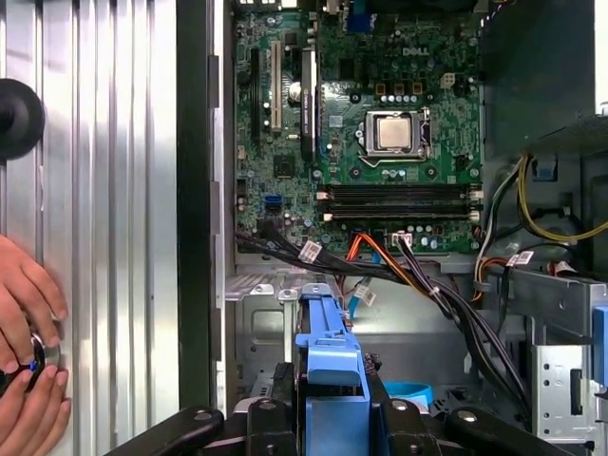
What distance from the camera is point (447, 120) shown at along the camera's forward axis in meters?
0.375

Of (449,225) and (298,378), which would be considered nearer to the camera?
(298,378)

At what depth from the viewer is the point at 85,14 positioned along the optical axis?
398 millimetres

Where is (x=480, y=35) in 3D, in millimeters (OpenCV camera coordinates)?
(177, -198, 373)

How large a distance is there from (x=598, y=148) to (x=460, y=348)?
22.8 cm

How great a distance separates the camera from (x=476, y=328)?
0.294 m

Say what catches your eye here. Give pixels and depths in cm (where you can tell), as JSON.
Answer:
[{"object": "bracket", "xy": [328, 366], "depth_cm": 12.2}, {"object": "cables", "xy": [418, 275]}]

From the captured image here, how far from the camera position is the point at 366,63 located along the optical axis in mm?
376

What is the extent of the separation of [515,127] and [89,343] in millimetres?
470

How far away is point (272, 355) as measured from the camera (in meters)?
0.390

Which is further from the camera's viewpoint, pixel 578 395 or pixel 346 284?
pixel 346 284

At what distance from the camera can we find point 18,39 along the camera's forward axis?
1.310 feet

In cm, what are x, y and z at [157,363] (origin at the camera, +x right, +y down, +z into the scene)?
(-15.6, 13.9, 39.7)

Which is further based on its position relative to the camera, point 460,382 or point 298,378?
point 460,382

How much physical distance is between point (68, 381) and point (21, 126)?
274 mm

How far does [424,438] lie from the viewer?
0.092m

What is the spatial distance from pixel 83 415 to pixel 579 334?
46.2cm

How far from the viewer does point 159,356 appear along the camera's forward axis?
39.7 centimetres
